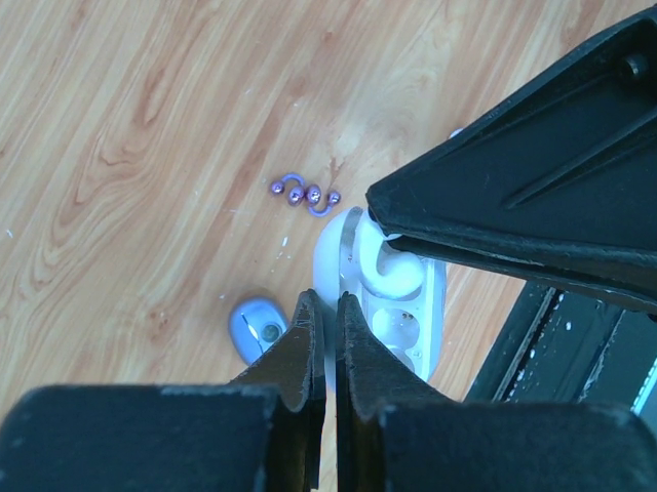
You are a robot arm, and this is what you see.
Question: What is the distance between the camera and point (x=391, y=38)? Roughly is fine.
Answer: 382mm

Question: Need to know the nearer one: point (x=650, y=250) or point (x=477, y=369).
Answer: point (x=650, y=250)

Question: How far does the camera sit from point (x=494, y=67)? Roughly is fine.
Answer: 393mm

